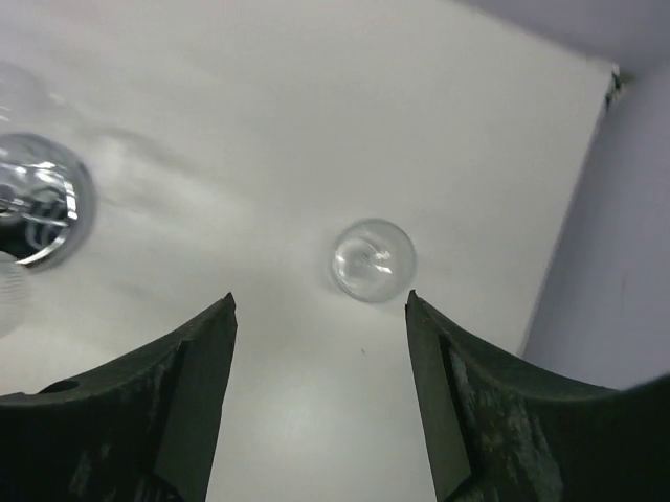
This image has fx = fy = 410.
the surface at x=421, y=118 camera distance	44.7 cm
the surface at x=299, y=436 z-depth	42.3 cm
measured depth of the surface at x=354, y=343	43.1 cm
